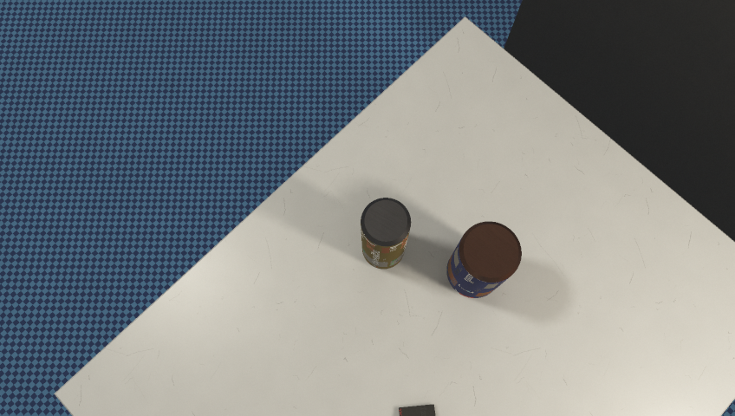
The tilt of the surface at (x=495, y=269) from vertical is 90°.
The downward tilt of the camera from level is 74°.
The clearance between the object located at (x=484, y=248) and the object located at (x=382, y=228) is 0.055 meters.
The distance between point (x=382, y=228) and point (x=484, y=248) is 0.110 meters.
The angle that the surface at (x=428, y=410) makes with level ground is 15°.
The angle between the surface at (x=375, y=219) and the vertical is 90°.
